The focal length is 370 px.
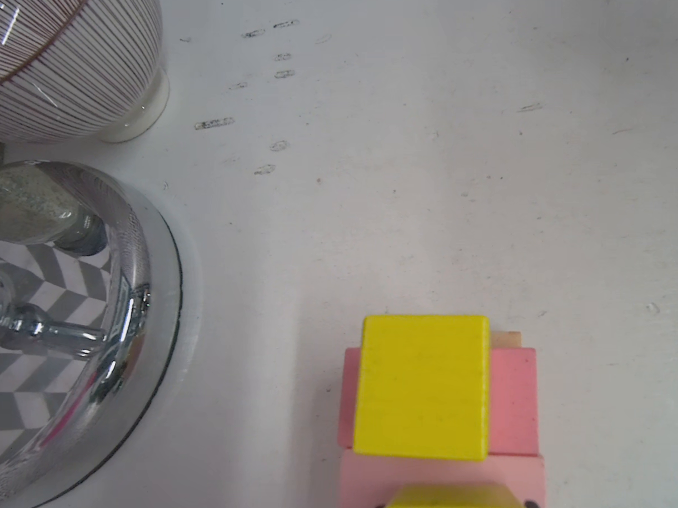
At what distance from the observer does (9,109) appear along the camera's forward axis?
190 millimetres

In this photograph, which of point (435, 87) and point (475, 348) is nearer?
point (475, 348)

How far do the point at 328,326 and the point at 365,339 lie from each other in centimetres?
7.3

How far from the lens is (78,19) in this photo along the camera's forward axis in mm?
180

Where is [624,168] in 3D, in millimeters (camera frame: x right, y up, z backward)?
(115, 34, -133)

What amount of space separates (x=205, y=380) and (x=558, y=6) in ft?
0.747

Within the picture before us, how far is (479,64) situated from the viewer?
0.585 ft

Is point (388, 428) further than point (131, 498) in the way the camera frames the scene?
No

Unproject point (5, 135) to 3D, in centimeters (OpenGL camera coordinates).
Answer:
(-13.0, 4.2, -20.7)

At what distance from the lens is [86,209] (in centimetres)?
21.4

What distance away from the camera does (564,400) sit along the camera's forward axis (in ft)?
0.368

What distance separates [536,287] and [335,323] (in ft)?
0.272

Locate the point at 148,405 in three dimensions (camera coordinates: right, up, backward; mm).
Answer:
(-80, -64, -184)

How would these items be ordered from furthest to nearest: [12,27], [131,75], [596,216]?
[12,27]
[131,75]
[596,216]

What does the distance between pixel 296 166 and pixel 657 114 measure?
16.2cm

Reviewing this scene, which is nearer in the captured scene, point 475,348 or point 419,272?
point 475,348

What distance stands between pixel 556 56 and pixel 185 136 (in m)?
0.189

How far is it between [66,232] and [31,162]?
0.043 metres

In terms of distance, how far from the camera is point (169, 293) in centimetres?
19.1

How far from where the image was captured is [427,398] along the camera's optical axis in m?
0.078

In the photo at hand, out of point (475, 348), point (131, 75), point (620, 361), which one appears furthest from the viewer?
point (131, 75)

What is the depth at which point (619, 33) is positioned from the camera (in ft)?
0.509

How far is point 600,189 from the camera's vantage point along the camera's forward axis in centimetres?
13.4
